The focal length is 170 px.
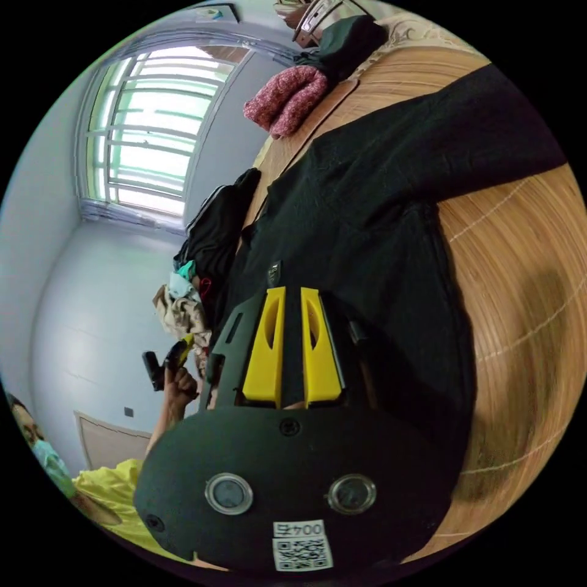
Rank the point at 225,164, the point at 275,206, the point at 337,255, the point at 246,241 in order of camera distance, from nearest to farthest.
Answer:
1. the point at 337,255
2. the point at 275,206
3. the point at 246,241
4. the point at 225,164

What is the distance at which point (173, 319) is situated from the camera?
739 millimetres

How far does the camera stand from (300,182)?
0.951 feet

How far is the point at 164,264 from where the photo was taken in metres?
2.314

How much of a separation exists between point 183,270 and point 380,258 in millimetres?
920

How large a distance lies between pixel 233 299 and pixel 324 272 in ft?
1.448

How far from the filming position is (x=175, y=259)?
2.820 ft

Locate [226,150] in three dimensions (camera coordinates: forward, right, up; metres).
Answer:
(1.538, -0.787, 1.799)

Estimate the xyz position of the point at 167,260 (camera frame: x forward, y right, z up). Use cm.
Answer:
(237.0, -204.1, 61.3)

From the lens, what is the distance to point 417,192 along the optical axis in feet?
0.346

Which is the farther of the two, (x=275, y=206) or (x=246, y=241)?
(x=246, y=241)

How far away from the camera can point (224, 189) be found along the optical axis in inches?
27.77

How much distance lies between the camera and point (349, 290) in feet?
0.502

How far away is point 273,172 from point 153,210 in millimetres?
3070

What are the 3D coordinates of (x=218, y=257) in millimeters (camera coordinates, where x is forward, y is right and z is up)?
(744, -337, 187)

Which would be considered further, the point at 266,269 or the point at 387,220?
the point at 266,269

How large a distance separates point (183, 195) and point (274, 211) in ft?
8.598

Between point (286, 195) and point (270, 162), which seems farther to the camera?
point (270, 162)

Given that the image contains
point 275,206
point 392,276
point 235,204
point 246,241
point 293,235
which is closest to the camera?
point 392,276

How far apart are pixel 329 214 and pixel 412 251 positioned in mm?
118

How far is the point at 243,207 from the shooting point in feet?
2.548

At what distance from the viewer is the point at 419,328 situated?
0.097 m

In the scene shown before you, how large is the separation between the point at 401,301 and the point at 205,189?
272.4 cm
